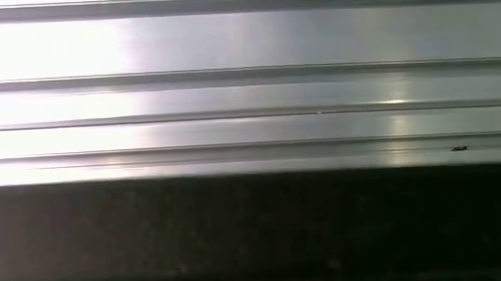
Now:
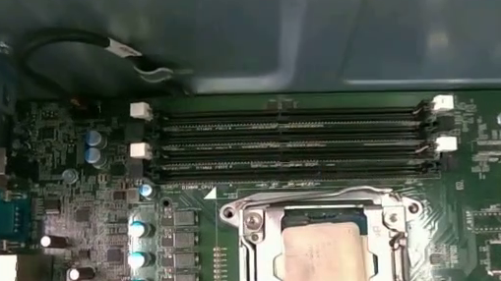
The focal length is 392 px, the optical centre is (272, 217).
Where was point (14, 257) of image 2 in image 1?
out of view
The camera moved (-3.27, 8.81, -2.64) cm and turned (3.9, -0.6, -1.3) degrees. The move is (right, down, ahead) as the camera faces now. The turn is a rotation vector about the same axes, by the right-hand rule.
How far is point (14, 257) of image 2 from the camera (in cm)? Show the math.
Same point in image 1: out of view, so can't triangulate
Depth by eye ≈ 16.7 cm
